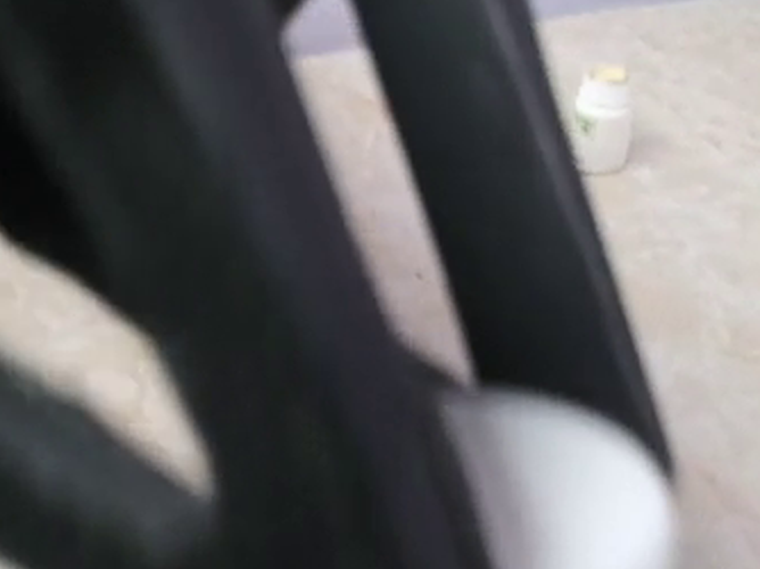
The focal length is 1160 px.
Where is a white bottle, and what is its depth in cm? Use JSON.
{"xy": [599, 112], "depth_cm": 55.0}
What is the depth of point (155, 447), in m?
0.413
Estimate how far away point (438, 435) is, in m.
0.058
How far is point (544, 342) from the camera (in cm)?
8.4
